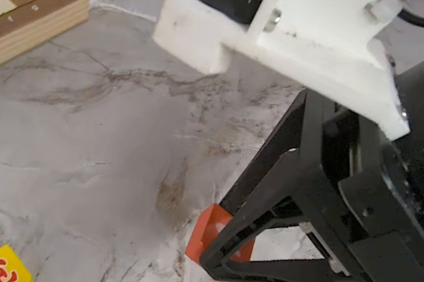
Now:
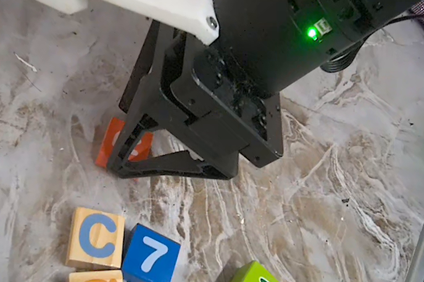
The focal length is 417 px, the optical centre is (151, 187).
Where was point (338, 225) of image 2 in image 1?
out of view
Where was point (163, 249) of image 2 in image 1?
out of view
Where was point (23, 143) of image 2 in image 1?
out of view
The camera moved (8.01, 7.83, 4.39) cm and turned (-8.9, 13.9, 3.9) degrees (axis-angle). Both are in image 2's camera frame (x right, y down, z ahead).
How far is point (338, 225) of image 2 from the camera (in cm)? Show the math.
In image 1: out of view, so can't triangulate
Estimated depth ≈ 32.3 cm
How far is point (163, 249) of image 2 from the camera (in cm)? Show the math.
In image 1: out of view, so can't triangulate
Estimated depth ≈ 24.6 cm
